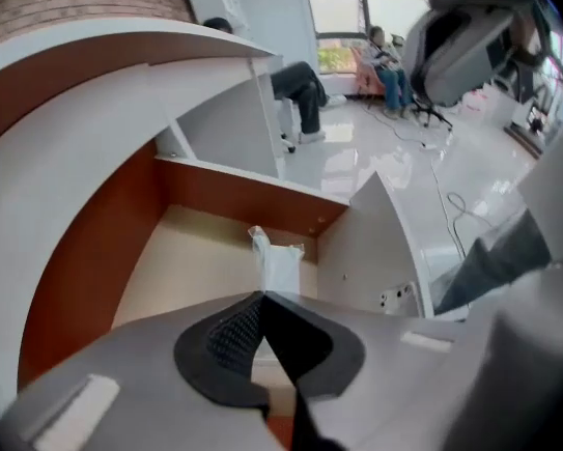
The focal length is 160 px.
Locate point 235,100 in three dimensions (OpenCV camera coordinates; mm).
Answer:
(-167, -488, 487)

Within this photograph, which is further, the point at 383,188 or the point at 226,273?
the point at 226,273

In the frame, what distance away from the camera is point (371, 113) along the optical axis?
7.106ft

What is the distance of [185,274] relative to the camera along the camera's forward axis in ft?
0.612

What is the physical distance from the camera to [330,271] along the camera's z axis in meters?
0.220

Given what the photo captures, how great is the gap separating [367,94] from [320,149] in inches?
103.30

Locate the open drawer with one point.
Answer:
(90,255)

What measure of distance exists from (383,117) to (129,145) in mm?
3300

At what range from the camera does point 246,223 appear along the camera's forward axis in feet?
0.829

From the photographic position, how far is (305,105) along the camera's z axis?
105.9 centimetres

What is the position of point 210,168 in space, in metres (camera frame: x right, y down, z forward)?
(-0.085, -0.069, 0.171)

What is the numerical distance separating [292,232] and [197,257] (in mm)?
156

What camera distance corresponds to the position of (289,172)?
121.6cm

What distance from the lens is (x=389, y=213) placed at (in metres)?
0.145

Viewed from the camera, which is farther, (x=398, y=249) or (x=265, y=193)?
(x=265, y=193)

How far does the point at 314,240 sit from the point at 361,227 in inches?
4.01

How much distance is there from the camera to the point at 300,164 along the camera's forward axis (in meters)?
1.278

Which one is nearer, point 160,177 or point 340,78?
point 160,177
